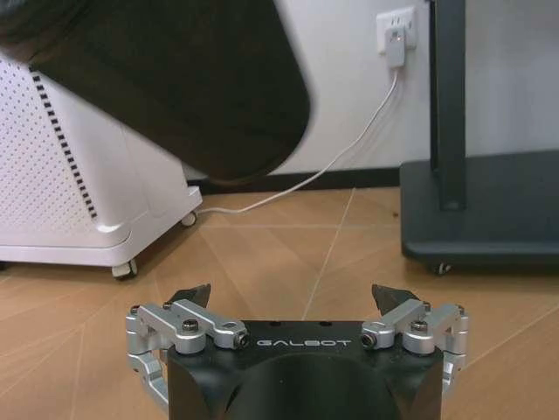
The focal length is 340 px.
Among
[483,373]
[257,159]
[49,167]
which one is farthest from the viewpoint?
[49,167]

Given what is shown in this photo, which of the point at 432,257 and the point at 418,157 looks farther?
the point at 418,157

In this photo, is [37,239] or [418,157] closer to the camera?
[37,239]

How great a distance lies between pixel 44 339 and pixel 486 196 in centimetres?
84.2

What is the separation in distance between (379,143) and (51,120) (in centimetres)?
74.8

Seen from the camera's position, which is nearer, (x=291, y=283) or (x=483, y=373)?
(x=483, y=373)

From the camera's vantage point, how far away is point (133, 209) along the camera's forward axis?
716mm

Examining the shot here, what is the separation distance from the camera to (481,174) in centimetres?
70.6

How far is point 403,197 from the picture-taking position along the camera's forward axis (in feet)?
2.225

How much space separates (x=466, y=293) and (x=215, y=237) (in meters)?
0.569

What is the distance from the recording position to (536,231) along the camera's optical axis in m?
0.492

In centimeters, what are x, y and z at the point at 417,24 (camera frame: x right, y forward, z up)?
(32.4, 77.8, 43.2)

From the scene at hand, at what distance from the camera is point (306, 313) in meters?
0.550

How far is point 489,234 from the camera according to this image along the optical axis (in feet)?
1.662

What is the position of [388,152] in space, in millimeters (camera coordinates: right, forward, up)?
(305, 925, 163)

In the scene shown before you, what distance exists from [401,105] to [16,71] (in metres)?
0.807

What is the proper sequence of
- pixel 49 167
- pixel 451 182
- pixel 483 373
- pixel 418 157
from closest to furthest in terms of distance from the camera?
pixel 483 373
pixel 451 182
pixel 49 167
pixel 418 157

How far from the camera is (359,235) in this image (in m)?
0.748

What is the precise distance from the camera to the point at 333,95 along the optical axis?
2.991ft

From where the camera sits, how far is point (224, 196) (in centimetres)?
114.0

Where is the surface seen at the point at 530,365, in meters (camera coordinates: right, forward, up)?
(0.298, 0.397, -0.178)

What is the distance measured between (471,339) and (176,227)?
2.526 feet

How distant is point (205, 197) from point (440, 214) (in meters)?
0.787
